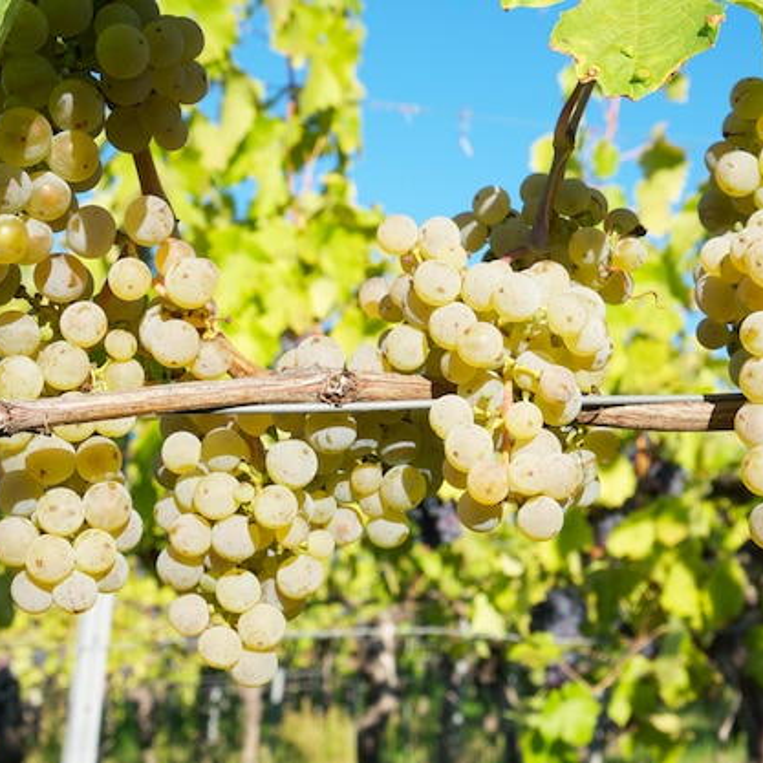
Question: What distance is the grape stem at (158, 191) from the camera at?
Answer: 51 centimetres

